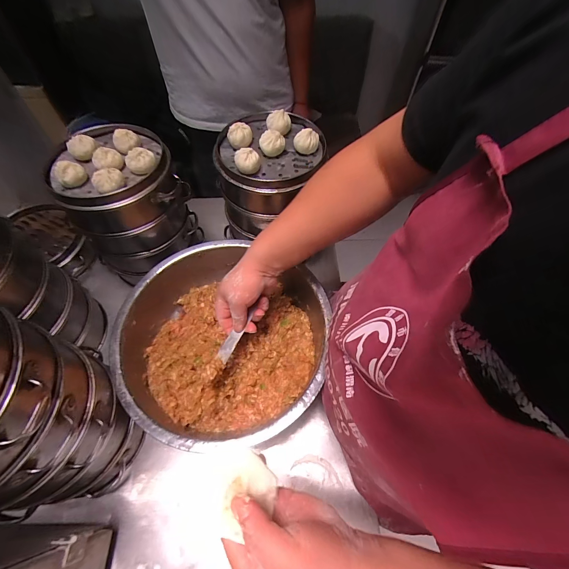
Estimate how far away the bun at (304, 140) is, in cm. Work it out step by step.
Opposite edges: (306, 128), (306, 155)
True size ~ 4.7 cm
Size in the image = 155 - 128 = 27 px
Focal length ~ 300 px
Depth = focal length * true size / size in the image = 300 * 4.7 / 27 = 52.2 cm
